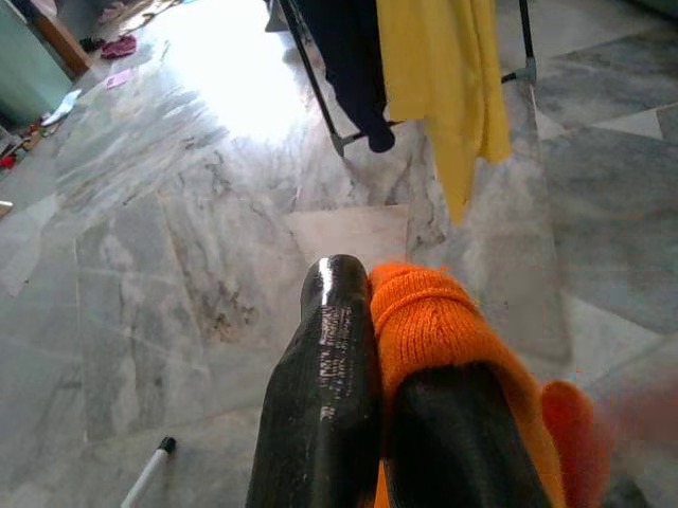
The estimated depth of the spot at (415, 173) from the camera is 42.8 in.
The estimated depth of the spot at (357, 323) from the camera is 2.6 in.
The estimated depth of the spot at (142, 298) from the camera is 44.0 in.
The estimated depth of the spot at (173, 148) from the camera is 58.9 in.
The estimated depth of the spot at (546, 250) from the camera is 34.2 in.
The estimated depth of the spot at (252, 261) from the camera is 42.5 in.
